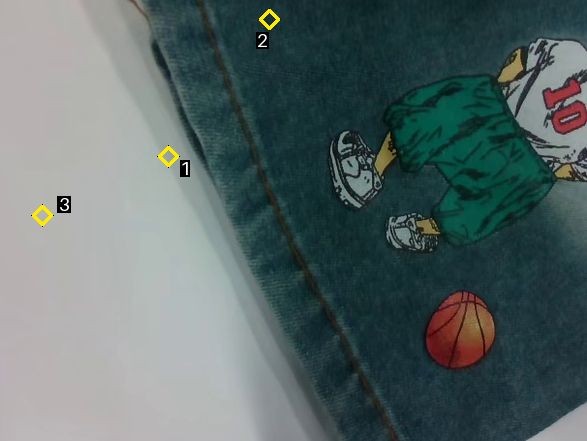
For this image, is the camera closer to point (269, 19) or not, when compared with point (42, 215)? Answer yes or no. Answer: No.
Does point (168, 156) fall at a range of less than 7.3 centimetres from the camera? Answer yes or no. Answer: No.
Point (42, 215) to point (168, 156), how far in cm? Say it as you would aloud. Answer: Four centimetres.
